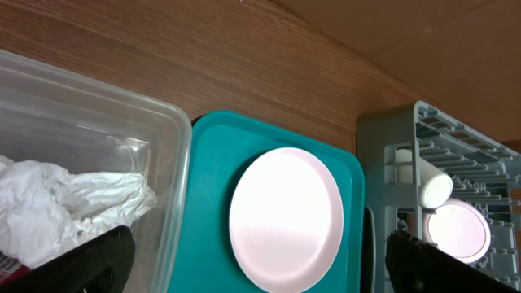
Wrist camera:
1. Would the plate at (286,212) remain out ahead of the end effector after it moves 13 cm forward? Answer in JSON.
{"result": true}
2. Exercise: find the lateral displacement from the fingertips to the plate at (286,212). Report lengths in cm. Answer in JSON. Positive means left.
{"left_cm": -3.6}
